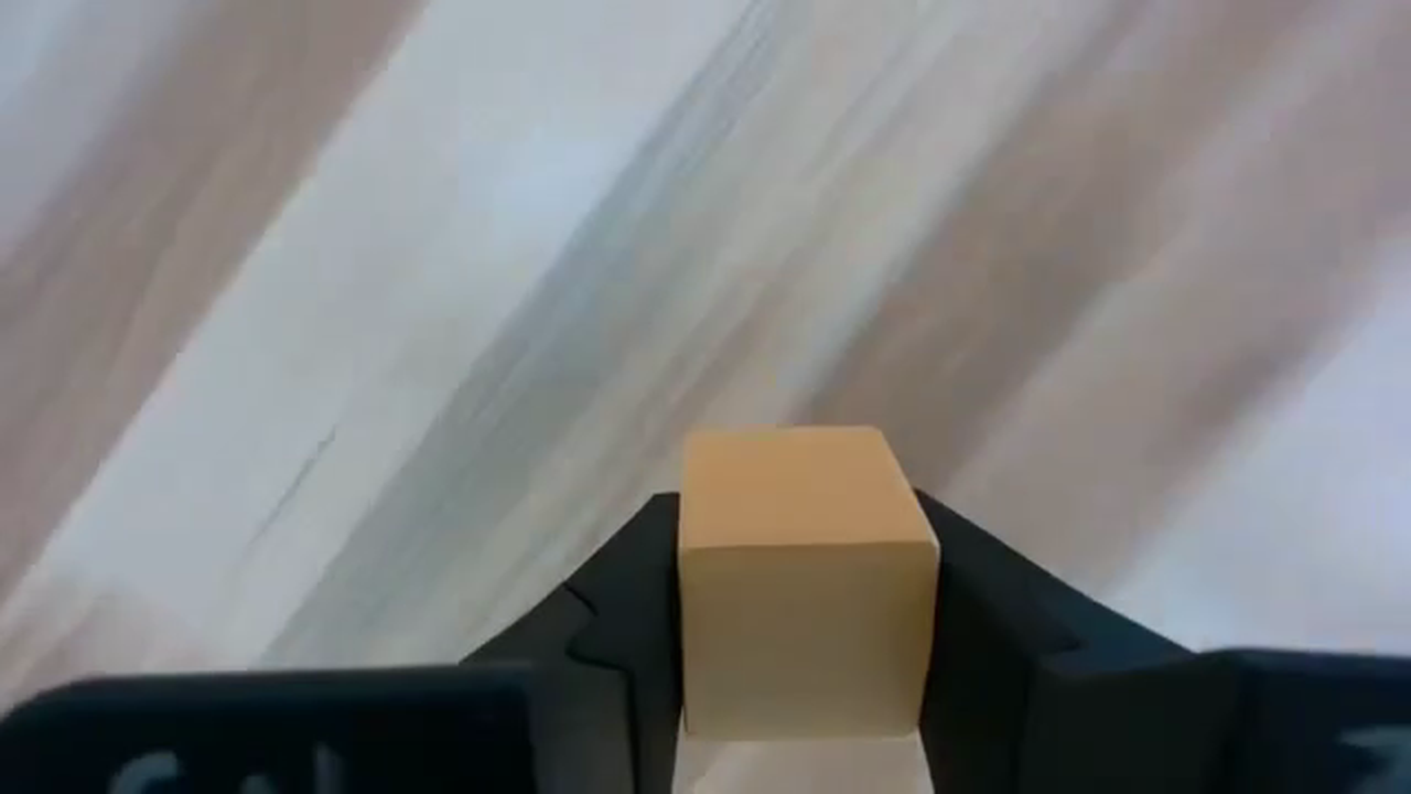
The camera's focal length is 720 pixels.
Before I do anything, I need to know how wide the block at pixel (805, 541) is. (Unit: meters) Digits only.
0.029

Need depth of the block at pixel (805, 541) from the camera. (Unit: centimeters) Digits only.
7.9

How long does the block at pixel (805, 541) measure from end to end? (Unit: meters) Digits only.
0.041

